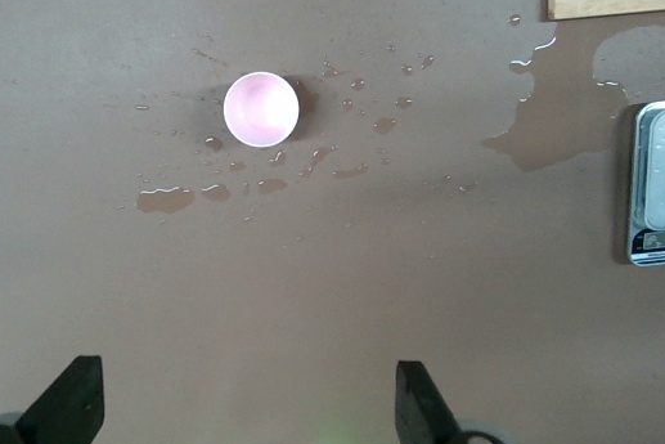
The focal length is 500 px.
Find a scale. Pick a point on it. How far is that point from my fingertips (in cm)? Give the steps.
Where the fingertips would meet: at (250, 388), depth ≈ 16.4 cm
Scale: at (659, 194), depth ≈ 57.7 cm
Ahead = object depth - fingertip depth = 57.7 - 16.4 = 41.3 cm
Right of the fingertips ≈ 45.1 cm
Down from the fingertips ≈ -6.8 cm
Distance = √(ahead² + right² + down²) = √(41.3² + 45.1² + (-6.8)²) = 61.5 cm
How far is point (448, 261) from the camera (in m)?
0.64
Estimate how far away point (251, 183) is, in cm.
61.7
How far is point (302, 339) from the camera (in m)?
0.67
